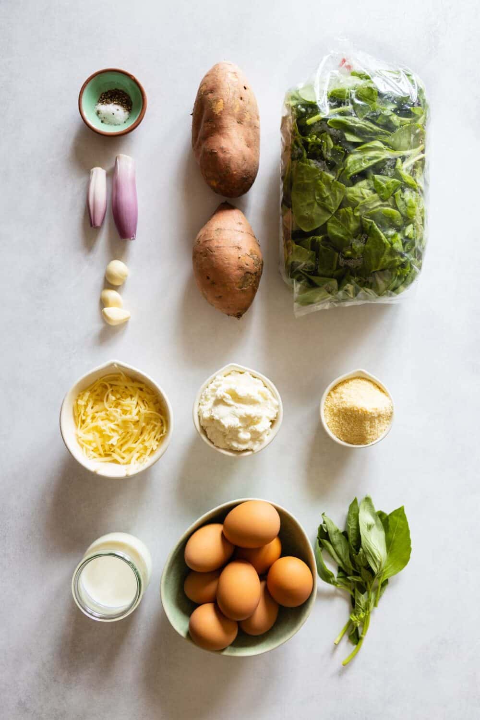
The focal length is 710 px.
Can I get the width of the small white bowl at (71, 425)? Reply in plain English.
Probably around 11.5 cm.
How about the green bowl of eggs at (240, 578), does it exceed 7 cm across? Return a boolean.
True
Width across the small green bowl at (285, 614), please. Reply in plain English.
Looks like 15.8 cm.
